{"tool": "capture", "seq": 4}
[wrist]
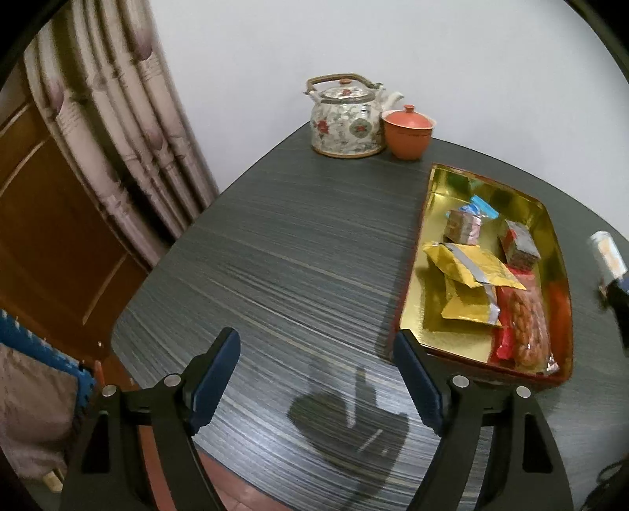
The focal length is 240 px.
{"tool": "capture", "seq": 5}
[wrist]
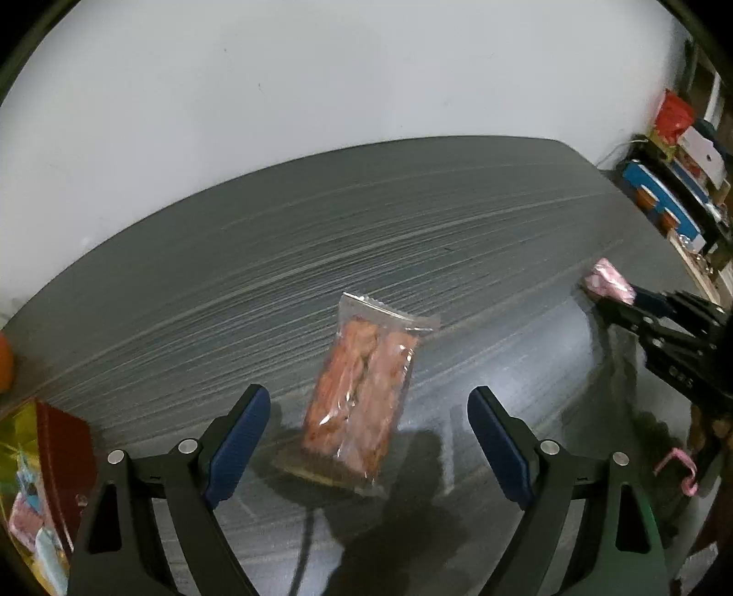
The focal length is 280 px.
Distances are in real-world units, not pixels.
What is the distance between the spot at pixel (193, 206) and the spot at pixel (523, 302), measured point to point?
0.283m
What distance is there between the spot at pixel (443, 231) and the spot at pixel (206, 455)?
0.190m
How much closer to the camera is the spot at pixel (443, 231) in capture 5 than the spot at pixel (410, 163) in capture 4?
0.158m
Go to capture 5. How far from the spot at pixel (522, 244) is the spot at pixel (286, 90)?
0.242m
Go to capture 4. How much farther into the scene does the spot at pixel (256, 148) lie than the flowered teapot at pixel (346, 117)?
0.346m
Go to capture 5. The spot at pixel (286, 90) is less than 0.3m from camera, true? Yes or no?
yes
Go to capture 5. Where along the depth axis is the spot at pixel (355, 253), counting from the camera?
0.180m
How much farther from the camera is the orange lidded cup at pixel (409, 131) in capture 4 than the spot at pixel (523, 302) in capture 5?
0.137m
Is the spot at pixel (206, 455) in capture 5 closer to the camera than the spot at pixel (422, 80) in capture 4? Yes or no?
yes
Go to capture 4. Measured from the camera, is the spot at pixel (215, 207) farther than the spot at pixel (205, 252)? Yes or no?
yes
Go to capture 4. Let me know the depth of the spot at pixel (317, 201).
0.312m
